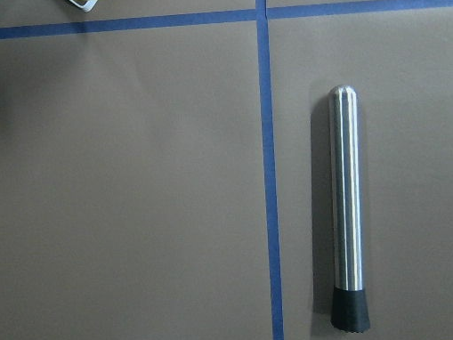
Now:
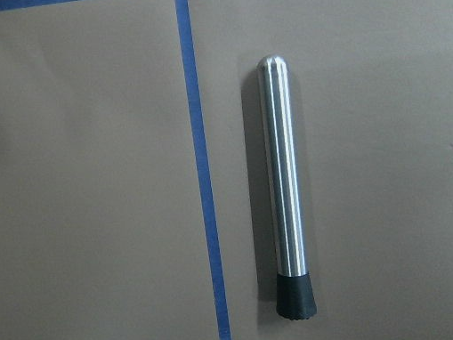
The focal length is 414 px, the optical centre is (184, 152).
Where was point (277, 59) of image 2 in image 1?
[348, 88]
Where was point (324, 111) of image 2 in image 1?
[387, 139]
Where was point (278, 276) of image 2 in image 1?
[334, 289]
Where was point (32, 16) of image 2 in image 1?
[130, 37]
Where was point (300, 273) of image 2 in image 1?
[356, 288]
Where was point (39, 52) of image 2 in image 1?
[133, 69]
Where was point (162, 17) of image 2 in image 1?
[244, 45]
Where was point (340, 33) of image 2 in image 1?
[406, 69]
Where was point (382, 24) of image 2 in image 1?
[445, 63]
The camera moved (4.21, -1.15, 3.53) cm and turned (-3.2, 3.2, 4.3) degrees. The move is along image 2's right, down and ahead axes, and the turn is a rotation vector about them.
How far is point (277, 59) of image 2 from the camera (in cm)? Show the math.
In image 1: (348, 88)
Lens distortion: small
Corrected for the turn = (348, 88) rotated by (3.2, -3.2, -4.3) degrees = (317, 54)
Shift in x = 317 - 277 = 40 px
Pixels from centre = 317 - 184 = 133 px
Depth = (focal length * move right - pixels from centre * move ahead) / shift = (414 * 4.21 - 133 * 3.53) / 40 = (1742.94 - 469.49) / 40 = 1273.45 / 40 = 31.8 cm
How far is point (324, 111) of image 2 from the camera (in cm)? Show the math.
In image 1: (387, 139)
Lens distortion: small
Corrected for the turn = (387, 139) rotated by (3.2, -3.2, -4.3) degrees = (358, 102)
Shift in x = 358 - 324 = 34 px
Pixels from centre = 358 - 184 = 174 px
Depth = (focal length * move right - pixels from centre * move ahead) / shift = (414 * 4.21 - 174 * 3.53) / 34 = (1742.94 - 614.22) / 34 = 1128.72 / 34 = 33.2 cm
